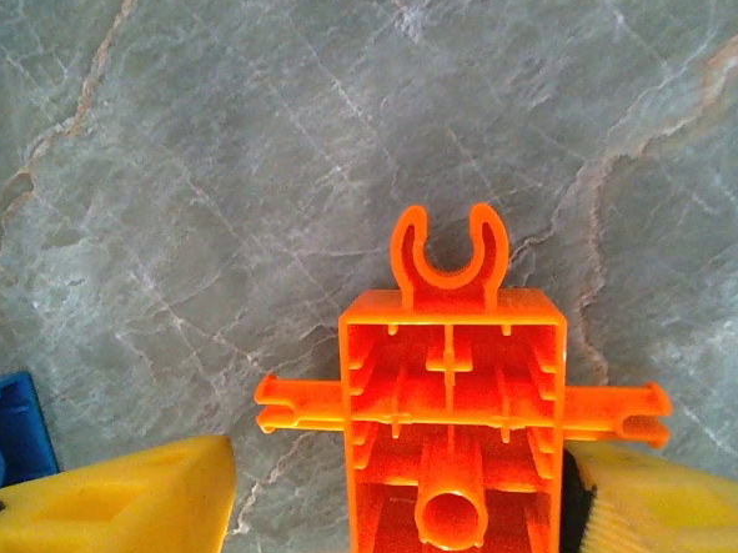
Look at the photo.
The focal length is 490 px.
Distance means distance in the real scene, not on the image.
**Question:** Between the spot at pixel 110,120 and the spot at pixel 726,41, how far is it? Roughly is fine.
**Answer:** approx. 4 inches

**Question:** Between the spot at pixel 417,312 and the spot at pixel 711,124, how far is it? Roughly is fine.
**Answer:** approx. 2 inches

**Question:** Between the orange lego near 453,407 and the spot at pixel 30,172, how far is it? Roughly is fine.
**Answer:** approx. 4 inches

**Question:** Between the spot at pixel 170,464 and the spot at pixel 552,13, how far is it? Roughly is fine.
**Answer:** approx. 4 inches

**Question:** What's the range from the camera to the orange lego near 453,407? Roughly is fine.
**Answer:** approx. 3 inches

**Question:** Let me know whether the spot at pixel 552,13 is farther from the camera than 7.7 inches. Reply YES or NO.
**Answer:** NO

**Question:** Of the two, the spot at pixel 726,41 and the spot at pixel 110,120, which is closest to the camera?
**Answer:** the spot at pixel 726,41

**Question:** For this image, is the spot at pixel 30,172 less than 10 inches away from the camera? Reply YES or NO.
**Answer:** YES

